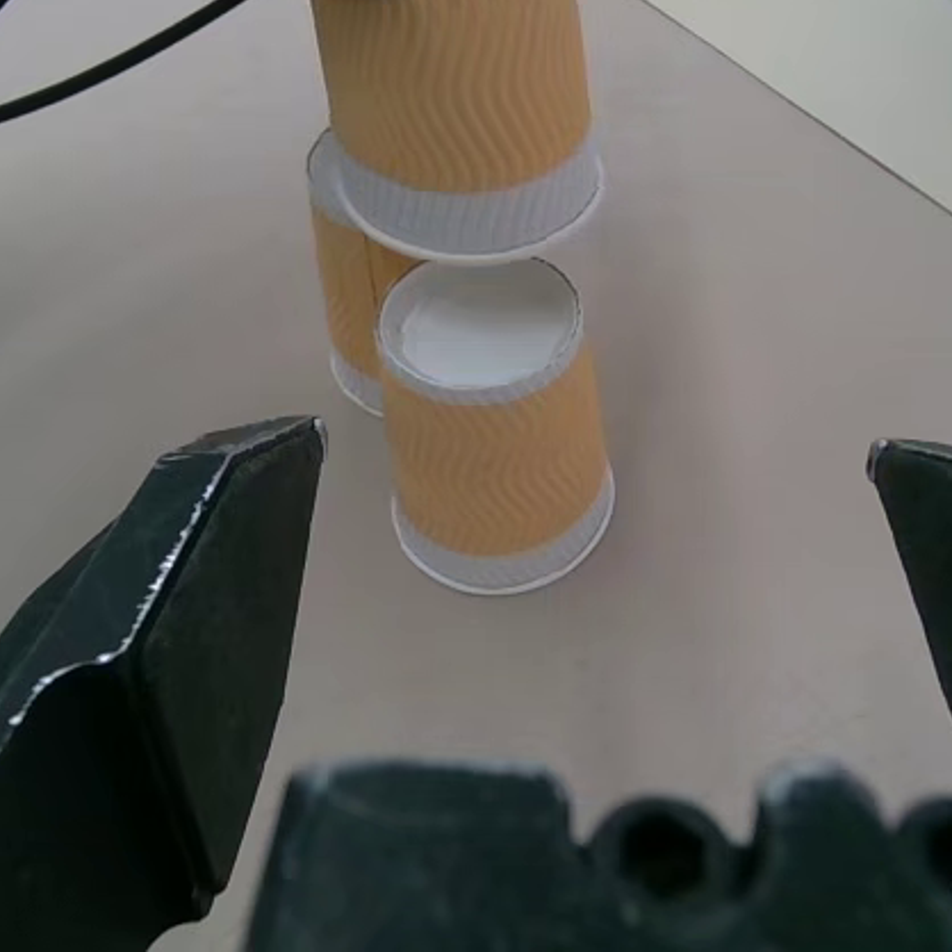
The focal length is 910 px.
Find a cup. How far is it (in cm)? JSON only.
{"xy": [493, 415], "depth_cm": 21.5}
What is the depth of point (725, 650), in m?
0.256
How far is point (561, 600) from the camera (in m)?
0.267
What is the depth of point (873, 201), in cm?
38.1
